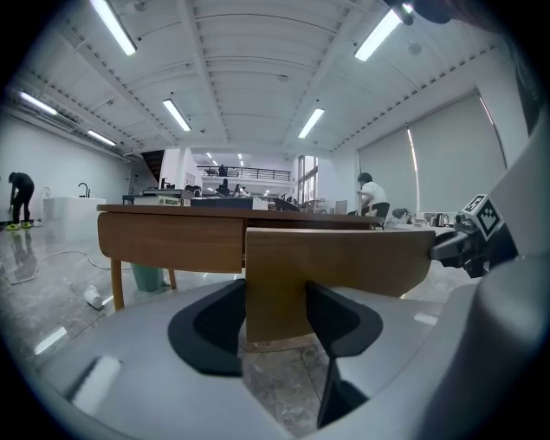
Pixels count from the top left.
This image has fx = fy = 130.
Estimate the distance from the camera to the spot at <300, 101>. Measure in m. 2.24
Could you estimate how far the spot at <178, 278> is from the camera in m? 0.71
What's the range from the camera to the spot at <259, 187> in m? 6.11
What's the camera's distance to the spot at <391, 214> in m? 2.44
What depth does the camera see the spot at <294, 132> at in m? 3.42
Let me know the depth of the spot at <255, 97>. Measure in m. 2.17
